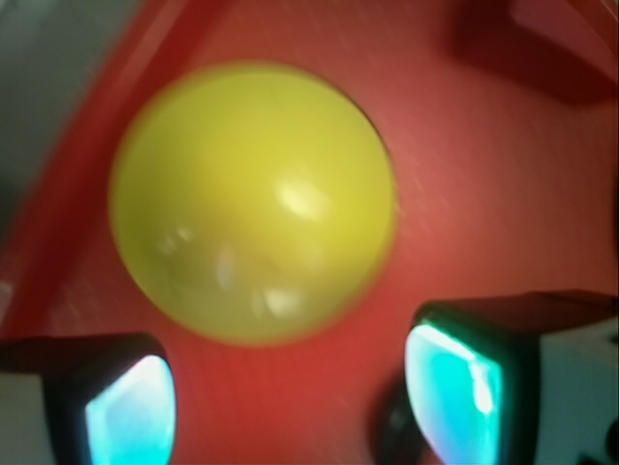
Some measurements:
From the viewpoint of this shot, is the spot at pixel (x=462, y=251) under 6.5 cm away?
No
Could you estimate how far the spot at pixel (x=307, y=293) is from the camera? Report lengths in cm.
Around 7.8 cm
Give the depth of the spot at pixel (x=185, y=438) relative to the camera. Report lengths in cm.
Around 11.8 cm
Is the spot at pixel (x=90, y=103) further away from the camera than the spot at pixel (x=391, y=335)?
No
Estimate the distance that separates the spot at pixel (x=462, y=251) and the spot at pixel (x=90, y=103). Report lengths in cm.
Around 13.1 cm
What distance separates the spot at pixel (x=208, y=387) from the camera? Report lengths in cm.
Around 11.6 cm
